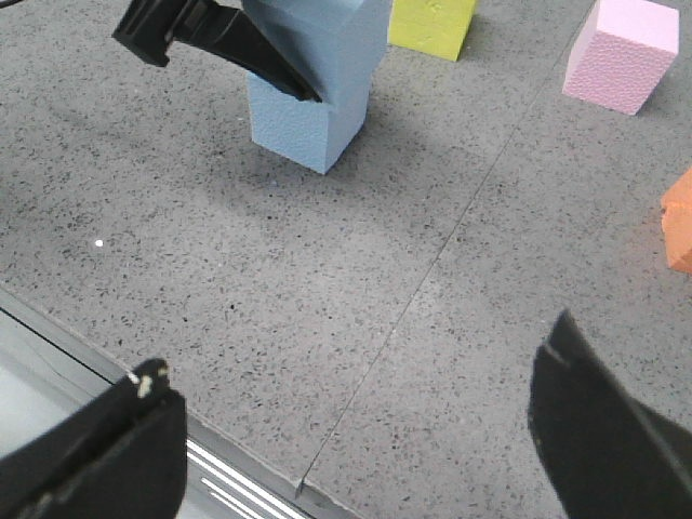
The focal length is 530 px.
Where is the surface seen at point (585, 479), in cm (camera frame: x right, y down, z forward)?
(4.2, 4.0, 9.3)

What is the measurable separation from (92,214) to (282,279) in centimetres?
12.7

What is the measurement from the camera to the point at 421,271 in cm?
33.0

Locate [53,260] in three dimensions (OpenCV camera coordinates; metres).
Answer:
(-0.168, 0.008, 0.312)

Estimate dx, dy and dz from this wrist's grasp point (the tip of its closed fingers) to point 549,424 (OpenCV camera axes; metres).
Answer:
(0.038, 0.003, -0.011)

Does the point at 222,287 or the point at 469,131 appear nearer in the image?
the point at 222,287

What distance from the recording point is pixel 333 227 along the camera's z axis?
0.34 metres

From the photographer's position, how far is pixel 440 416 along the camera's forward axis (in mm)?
281

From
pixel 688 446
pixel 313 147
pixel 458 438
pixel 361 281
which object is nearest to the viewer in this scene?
pixel 688 446

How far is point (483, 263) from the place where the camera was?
33.7 centimetres

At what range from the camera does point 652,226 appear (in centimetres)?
36.6

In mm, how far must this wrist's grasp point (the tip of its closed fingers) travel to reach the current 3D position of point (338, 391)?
172

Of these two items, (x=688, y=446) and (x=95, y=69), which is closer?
(x=688, y=446)

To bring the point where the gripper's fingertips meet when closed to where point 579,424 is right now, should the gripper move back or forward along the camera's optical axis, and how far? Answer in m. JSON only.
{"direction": "back", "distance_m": 0.022}

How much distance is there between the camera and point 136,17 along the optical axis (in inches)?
9.47

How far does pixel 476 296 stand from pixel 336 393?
0.343 feet

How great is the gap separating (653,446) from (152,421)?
0.08 m

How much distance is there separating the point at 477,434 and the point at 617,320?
0.12 meters

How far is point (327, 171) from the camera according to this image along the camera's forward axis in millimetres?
368

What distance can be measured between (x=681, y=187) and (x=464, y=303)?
0.568 ft

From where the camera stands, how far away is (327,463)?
0.26 meters

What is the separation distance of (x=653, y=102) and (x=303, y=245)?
32.4 cm

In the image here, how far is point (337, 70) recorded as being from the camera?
29.1cm

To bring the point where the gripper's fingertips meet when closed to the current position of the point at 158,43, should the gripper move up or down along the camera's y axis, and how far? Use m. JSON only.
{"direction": "up", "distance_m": 0.125}

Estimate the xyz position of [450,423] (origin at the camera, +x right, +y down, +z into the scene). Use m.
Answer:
(0.056, 0.092, 0.279)

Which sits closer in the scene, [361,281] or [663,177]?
[361,281]

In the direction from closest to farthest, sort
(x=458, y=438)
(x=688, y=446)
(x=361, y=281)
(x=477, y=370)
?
1. (x=688, y=446)
2. (x=458, y=438)
3. (x=477, y=370)
4. (x=361, y=281)
